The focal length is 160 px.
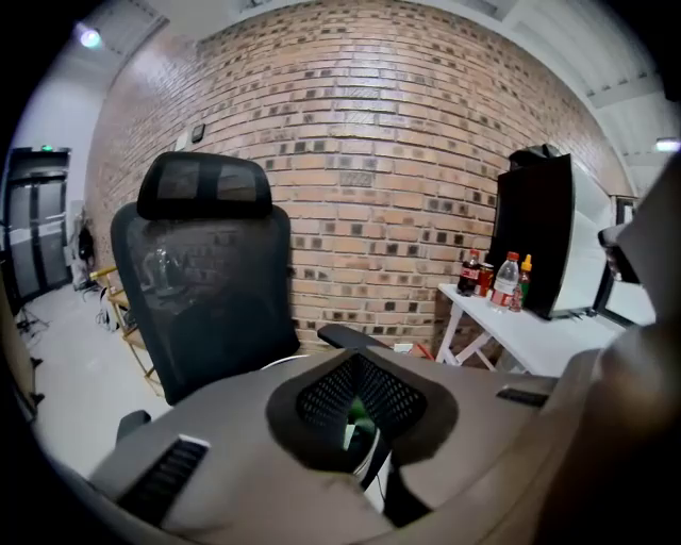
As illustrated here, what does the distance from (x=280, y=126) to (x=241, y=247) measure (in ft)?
1.587

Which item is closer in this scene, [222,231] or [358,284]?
[222,231]

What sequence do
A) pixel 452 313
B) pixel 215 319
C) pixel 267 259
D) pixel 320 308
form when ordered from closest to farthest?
pixel 215 319 < pixel 267 259 < pixel 452 313 < pixel 320 308

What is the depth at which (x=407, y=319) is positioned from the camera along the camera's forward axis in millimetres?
645

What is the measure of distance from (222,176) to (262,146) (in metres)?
0.287

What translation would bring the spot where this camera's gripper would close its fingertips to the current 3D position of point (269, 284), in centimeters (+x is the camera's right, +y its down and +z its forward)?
(-25.6, -0.4, 34.2)

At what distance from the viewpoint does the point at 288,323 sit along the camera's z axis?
500 mm

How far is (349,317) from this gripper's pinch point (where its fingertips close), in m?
0.560

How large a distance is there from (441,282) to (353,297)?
1.165ft

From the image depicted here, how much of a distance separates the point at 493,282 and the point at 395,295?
1.331 ft

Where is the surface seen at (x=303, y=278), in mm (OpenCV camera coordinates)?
(-188, 39, 610)

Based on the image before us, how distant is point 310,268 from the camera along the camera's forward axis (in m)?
0.599

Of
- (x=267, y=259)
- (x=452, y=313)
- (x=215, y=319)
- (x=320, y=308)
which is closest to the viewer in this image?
(x=215, y=319)

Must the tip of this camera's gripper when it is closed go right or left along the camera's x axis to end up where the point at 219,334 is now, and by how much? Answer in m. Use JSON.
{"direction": "left", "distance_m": 0.355}

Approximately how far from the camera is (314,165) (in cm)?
50.1

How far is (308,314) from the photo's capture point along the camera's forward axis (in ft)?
2.134

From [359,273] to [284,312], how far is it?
0.974ft

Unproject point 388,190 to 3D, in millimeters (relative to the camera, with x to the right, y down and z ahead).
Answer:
(127, -272, 518)

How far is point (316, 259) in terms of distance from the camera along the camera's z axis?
589 millimetres

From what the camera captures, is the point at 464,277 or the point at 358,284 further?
the point at 358,284

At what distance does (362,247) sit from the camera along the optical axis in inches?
22.57

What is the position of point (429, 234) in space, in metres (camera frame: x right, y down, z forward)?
(0.283, -0.123, 0.551)

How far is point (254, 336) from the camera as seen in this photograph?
407 mm

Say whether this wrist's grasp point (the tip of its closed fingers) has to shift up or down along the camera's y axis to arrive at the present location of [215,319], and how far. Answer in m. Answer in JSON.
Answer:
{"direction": "down", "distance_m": 0.080}

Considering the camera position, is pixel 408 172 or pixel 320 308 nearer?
pixel 408 172

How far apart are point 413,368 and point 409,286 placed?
573 mm

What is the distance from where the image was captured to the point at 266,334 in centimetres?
43.6
